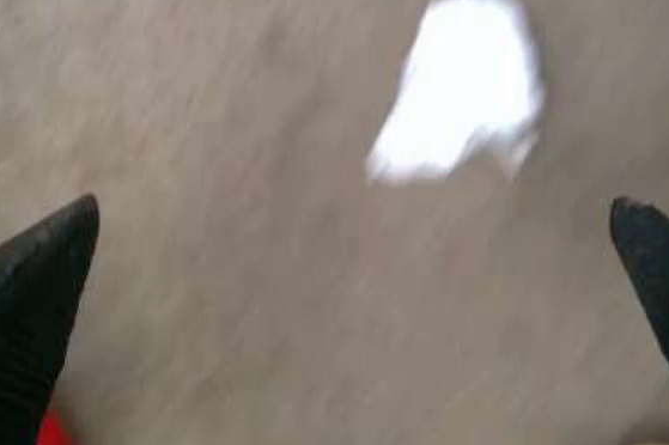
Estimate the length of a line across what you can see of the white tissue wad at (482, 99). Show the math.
Actual span: about 7.8 cm
Edges: (404, 69), (537, 120)
Span in pixels = sqrt((537 - 404)^2 + (120 - 69)^2) = 142 px
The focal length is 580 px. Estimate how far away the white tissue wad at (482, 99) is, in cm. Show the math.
Distance from the camera = focal length * actual span / span in pixels = 580 * 7.8 / 142 = 31.9 cm
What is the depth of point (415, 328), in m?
0.313
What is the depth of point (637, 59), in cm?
28.9
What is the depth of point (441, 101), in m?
0.325
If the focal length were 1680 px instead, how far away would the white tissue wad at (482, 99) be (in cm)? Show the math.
Distance from the camera = focal length * actual span / span in pixels = 1680 * 7.8 / 142 = 92.3 cm
